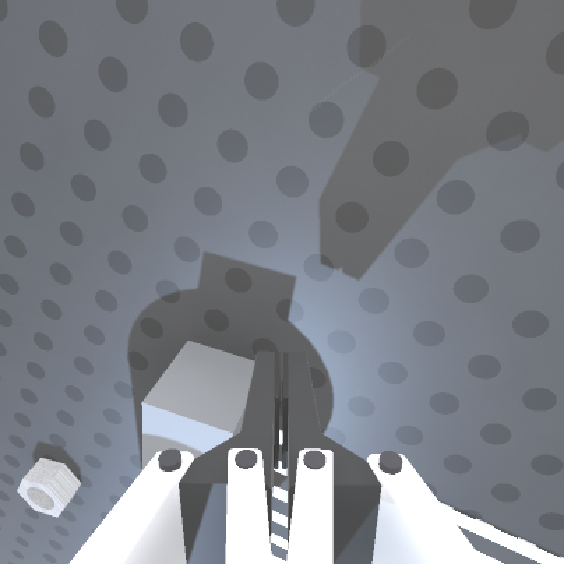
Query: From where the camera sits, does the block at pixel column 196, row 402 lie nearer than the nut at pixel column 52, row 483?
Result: Yes.
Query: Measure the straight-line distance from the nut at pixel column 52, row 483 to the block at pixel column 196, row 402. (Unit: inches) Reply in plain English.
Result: Around 5.5in.
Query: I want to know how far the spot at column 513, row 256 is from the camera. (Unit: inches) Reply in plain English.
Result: 5.1in from the camera.
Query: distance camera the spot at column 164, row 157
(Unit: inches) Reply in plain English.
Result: Roughly 5.7in from the viewpoint.
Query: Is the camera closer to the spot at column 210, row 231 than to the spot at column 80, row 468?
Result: Yes.
